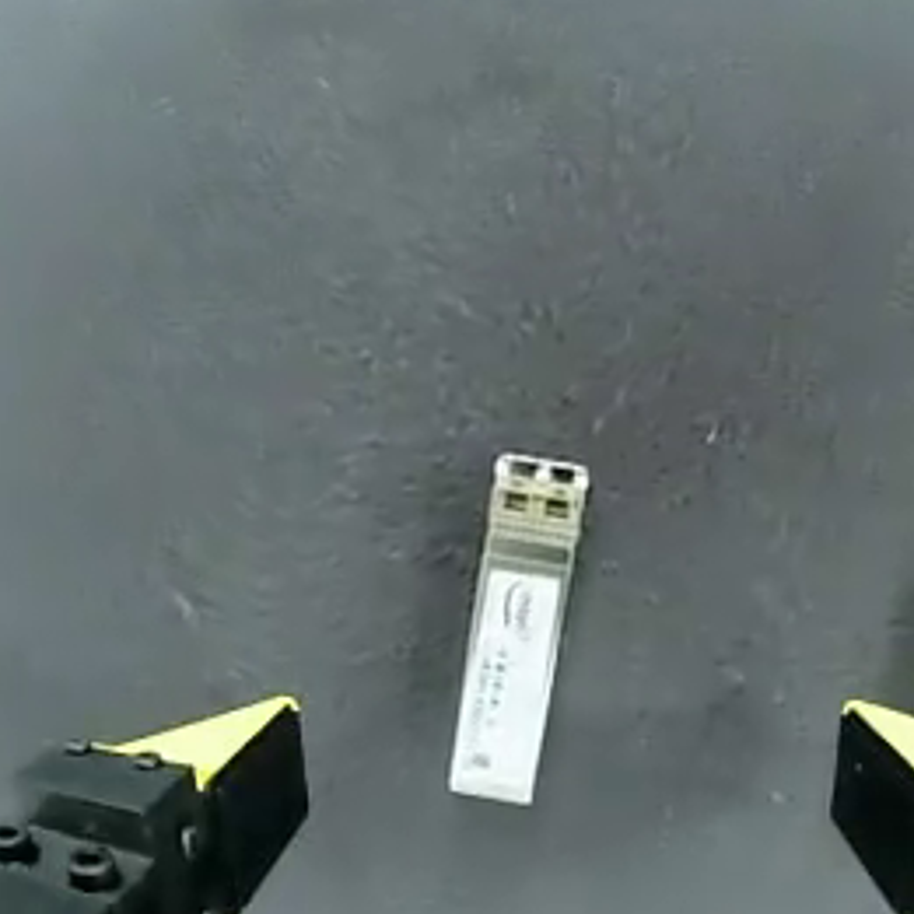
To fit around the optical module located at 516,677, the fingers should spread 1.4 cm.
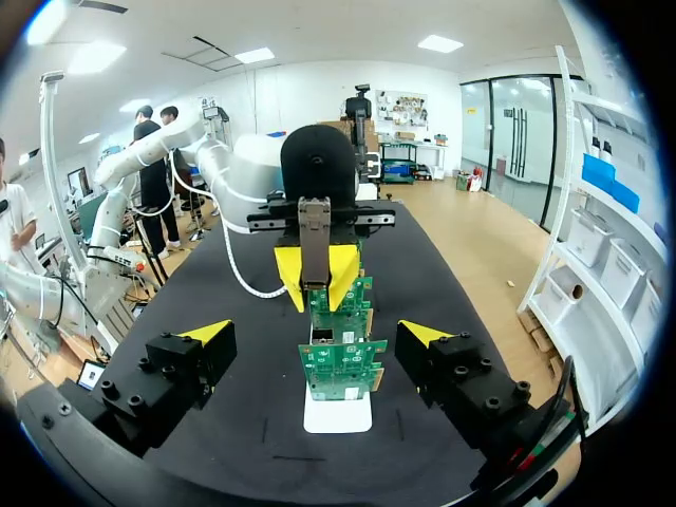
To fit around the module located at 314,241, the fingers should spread 1.3 cm.
